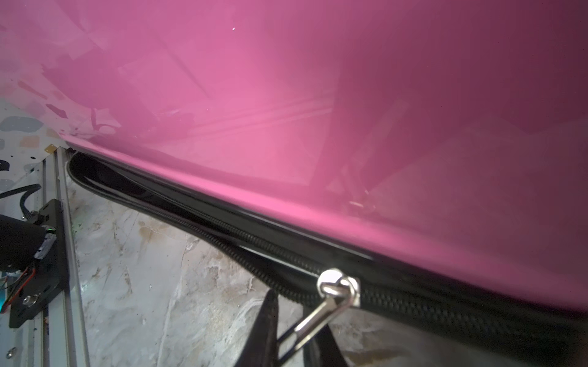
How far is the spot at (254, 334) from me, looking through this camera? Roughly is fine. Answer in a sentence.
The depth of the spot at (254, 334) is 0.07 m.
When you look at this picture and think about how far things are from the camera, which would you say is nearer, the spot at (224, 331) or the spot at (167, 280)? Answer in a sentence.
In this photo, of the spot at (224, 331) and the spot at (167, 280), the one closer to the camera is the spot at (224, 331).
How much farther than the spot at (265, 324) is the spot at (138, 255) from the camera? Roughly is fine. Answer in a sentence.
The spot at (138, 255) is more remote from the camera than the spot at (265, 324) by 0.19 m.
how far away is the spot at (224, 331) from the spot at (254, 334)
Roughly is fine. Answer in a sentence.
The segment joining the spot at (254, 334) and the spot at (224, 331) has a length of 0.15 m.
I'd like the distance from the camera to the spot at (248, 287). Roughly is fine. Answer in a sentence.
The spot at (248, 287) sits 0.20 m from the camera.
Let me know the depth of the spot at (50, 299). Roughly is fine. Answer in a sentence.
The z-distance from the camera to the spot at (50, 299) is 0.27 m.
